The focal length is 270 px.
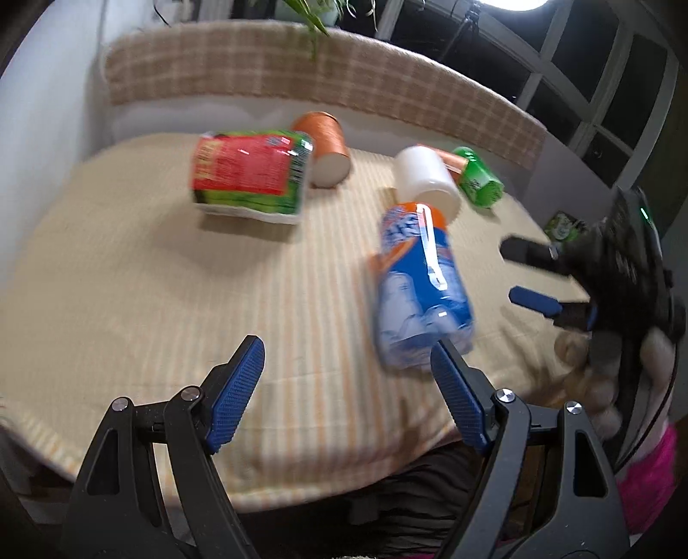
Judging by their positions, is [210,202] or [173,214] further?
[173,214]

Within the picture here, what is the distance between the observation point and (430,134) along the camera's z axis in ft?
1.439

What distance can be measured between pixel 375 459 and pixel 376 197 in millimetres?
280

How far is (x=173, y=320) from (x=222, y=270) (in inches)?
2.22

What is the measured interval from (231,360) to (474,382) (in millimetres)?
90

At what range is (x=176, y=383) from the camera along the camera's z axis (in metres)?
0.129

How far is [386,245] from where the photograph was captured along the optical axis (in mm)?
200

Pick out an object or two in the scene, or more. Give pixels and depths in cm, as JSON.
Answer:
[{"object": "plaid bolster", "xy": [327, 76], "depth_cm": 33.3}]

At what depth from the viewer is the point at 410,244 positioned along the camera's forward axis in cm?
18.1

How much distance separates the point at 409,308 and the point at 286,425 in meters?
0.100

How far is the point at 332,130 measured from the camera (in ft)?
0.928

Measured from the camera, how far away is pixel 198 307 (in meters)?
0.167

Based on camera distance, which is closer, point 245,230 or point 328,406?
point 328,406

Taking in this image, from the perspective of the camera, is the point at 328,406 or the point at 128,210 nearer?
the point at 328,406

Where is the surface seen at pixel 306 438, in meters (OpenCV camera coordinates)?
(-0.022, 0.097, 0.132)

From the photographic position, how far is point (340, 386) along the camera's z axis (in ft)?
0.521

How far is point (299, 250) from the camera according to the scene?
0.745 ft

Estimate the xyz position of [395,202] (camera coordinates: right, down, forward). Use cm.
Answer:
(6.5, -8.9, 32.4)
